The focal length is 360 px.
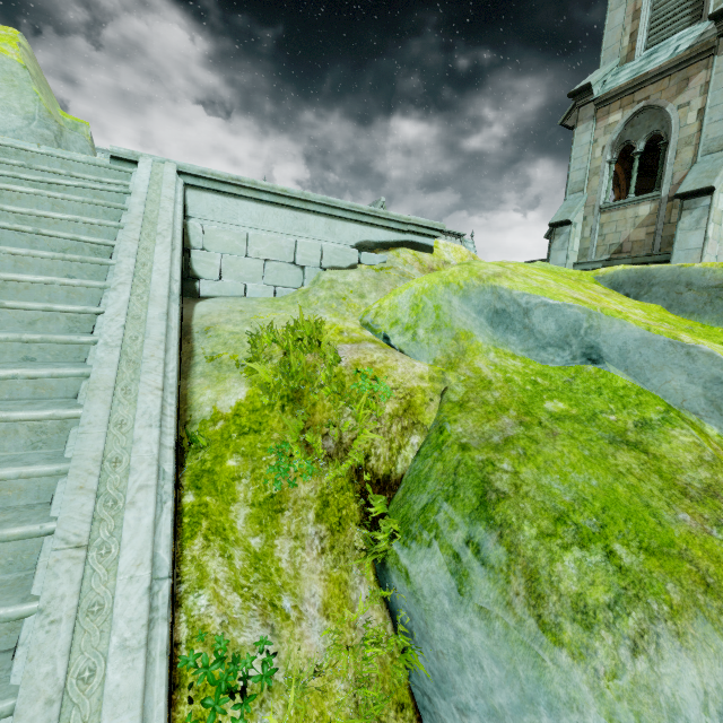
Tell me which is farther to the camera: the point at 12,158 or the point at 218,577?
the point at 12,158

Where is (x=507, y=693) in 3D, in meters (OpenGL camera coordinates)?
(1.00, -2.26, -2.46)

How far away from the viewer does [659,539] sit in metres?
2.81

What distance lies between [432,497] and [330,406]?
1398 mm

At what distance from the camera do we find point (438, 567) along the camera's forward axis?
296 centimetres

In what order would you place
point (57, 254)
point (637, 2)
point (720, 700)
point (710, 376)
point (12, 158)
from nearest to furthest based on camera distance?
point (720, 700) < point (57, 254) < point (710, 376) < point (12, 158) < point (637, 2)

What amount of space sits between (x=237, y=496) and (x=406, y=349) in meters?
2.78

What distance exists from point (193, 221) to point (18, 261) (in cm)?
254

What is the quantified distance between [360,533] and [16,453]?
2710 mm

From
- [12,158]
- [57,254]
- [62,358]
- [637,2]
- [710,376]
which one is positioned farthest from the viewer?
[637,2]

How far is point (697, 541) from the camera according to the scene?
281cm

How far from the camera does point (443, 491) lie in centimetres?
325

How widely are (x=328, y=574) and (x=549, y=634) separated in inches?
66.9

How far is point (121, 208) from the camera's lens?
4590 millimetres

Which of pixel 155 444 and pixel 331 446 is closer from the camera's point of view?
pixel 155 444

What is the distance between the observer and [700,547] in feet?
9.09

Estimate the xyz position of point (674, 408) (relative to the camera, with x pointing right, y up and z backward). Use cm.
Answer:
(368, -55, -424)

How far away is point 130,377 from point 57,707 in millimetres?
1959

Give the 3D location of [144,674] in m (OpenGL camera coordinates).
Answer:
(-1.06, -1.53, -1.77)

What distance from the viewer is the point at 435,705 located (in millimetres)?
2830

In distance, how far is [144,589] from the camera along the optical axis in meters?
1.99

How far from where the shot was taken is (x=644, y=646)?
2.32m
